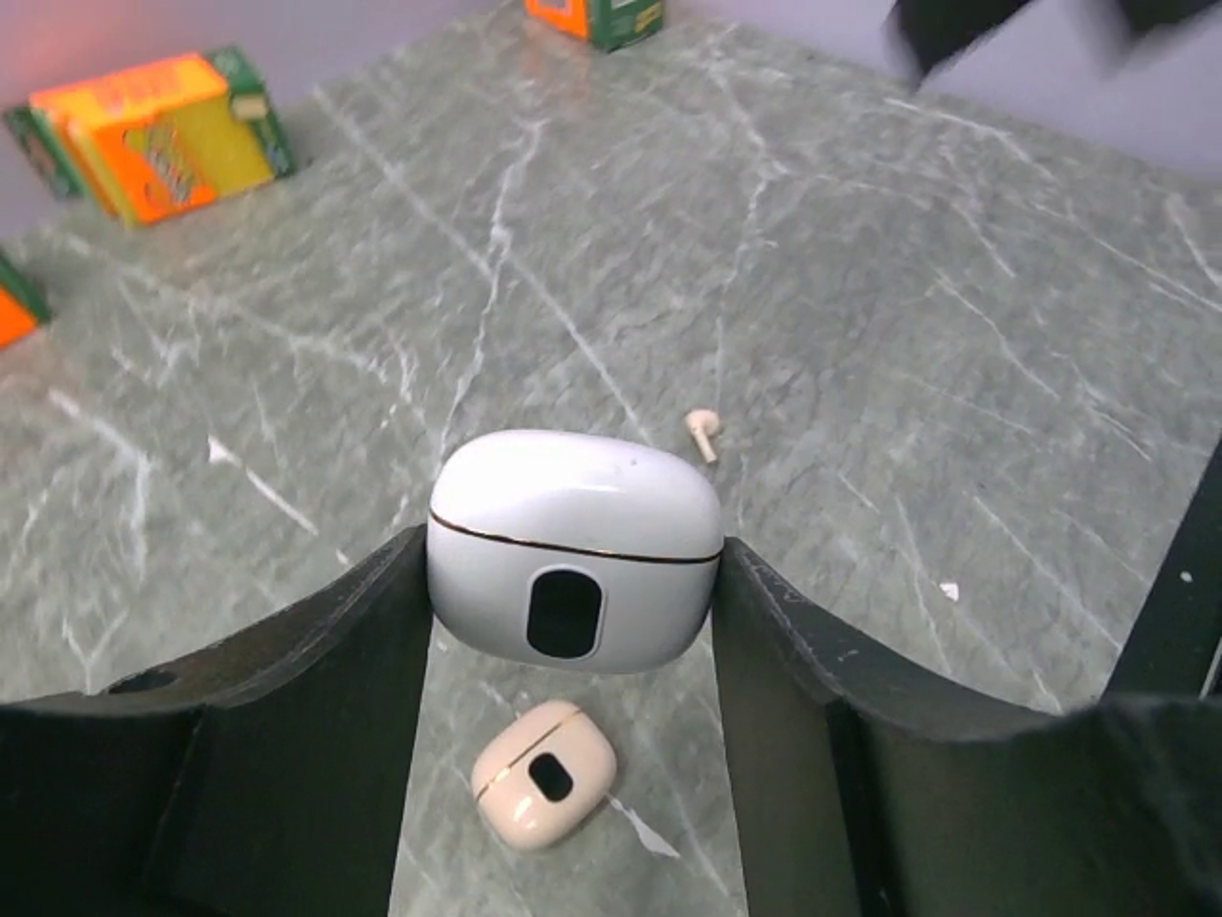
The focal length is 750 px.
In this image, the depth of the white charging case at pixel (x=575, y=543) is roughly 127 mm.
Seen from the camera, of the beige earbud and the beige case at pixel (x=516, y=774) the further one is the beige earbud.
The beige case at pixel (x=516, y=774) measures 52 mm across.
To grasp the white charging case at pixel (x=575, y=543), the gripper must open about 51 mm.
